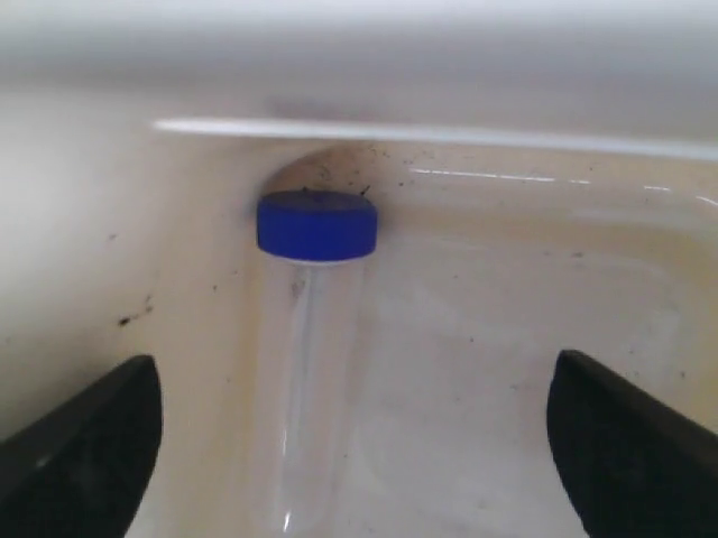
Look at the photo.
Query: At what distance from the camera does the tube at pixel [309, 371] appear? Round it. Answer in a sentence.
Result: The tube at pixel [309, 371] appears at a camera distance of 18 centimetres.
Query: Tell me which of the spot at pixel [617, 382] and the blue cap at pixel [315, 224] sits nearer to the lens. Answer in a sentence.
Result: Out of the spot at pixel [617, 382] and the blue cap at pixel [315, 224], closest to the camera is the spot at pixel [617, 382].
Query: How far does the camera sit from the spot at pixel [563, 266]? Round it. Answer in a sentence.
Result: The camera sees the spot at pixel [563, 266] at a depth of 15 centimetres.
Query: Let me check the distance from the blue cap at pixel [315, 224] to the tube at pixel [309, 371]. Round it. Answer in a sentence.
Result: The actual distance between the blue cap at pixel [315, 224] and the tube at pixel [309, 371] is close to 6 centimetres.
